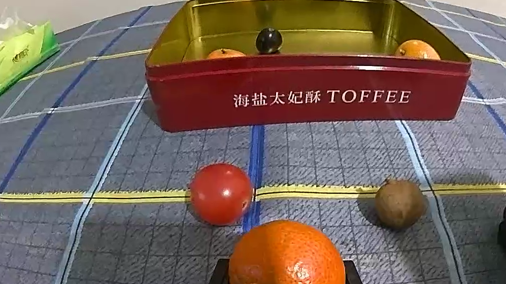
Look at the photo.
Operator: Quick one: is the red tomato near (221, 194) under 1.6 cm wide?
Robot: Nope.
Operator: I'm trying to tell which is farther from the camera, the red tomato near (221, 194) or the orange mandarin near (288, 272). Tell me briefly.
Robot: The red tomato.
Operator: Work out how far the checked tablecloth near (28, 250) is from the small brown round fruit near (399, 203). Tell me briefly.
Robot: Roughly 21.7 cm in a straight line.
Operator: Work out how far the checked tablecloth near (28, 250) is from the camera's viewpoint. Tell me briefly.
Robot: It's roughly 14.2 cm from the lens.
